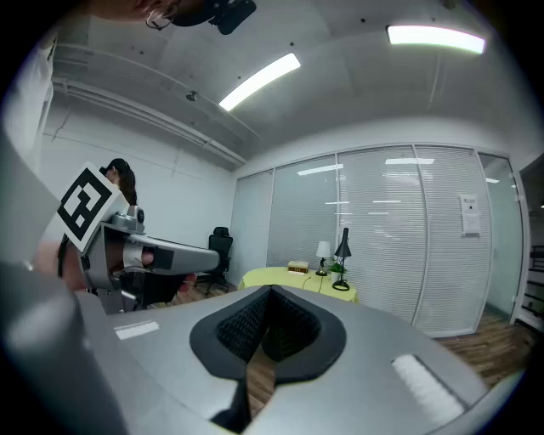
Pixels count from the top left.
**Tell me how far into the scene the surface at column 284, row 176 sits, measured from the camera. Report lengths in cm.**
roughly 218.0 cm

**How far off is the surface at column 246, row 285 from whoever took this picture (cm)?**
roughly 89.2 cm

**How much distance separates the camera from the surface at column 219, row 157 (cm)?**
roughly 278.1 cm

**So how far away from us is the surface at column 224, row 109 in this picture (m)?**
roughly 1.580 m

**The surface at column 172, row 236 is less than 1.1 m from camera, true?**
no

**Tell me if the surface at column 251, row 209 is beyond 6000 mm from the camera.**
no

